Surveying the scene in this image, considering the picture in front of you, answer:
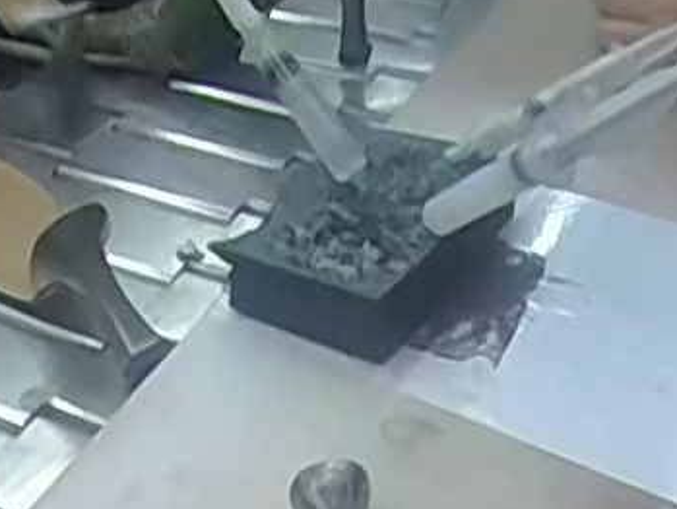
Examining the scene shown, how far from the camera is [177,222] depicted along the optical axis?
0.70 m

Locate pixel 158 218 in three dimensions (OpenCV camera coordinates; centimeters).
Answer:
(-10.5, -2.1, 70.3)

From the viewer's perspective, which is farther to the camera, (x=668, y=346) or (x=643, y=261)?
(x=643, y=261)

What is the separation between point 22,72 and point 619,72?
19.39 inches

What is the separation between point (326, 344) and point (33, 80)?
1.542 feet

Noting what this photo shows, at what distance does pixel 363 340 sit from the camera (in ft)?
1.65

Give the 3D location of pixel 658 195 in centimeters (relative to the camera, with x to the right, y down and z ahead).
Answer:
(15.7, -2.9, 61.2)

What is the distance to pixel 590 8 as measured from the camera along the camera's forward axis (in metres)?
0.76

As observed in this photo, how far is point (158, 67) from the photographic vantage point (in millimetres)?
876

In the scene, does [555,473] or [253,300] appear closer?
[555,473]

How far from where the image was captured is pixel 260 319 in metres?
0.53

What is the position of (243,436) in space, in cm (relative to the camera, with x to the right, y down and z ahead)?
(-3.7, 7.0, 46.8)

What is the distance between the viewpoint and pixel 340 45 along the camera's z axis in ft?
2.96

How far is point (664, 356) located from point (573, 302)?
51 mm

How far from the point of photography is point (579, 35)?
0.78 metres

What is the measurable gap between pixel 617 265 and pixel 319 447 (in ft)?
0.59

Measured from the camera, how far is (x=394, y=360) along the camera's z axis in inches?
19.82

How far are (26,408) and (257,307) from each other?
0.13 meters

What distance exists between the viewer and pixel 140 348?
1.855 feet

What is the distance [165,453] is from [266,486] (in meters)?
0.04

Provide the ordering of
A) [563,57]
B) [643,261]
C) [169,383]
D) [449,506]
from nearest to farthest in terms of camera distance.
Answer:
[449,506], [169,383], [643,261], [563,57]

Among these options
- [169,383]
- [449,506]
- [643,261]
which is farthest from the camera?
[643,261]

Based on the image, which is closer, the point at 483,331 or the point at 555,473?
the point at 555,473
